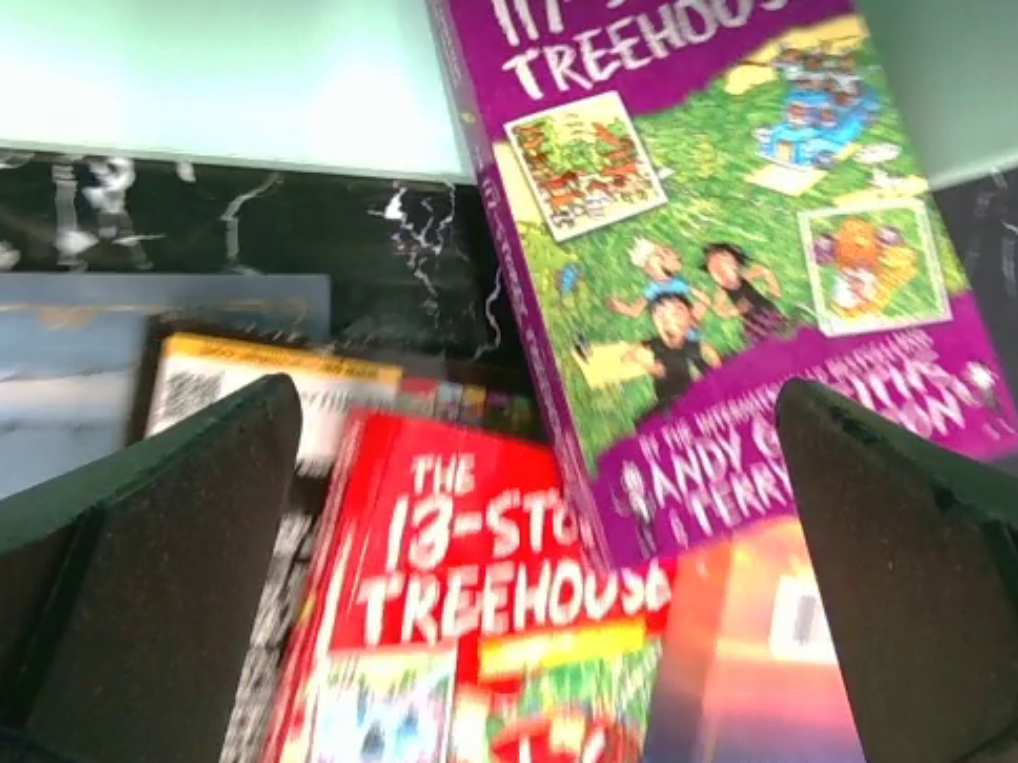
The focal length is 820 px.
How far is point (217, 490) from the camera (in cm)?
11.0
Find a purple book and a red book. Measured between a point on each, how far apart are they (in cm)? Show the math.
Purple book: pixel (718, 232), depth ~ 24.3 cm
Red book: pixel (465, 658), depth ~ 22.8 cm
Offset across the image ~ 14.1 cm
Depth offset = 24.3 - 22.8 = 1.5 cm
Straight-line distance = sqrt(offset across the image**2 + depth offset**2) = sqrt(14.1**2 + 1.5**2) = 14.2 cm
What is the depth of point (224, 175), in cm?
26.4
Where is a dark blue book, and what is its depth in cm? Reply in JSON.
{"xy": [9, 368], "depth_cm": 22.6}
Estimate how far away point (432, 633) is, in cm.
22.3
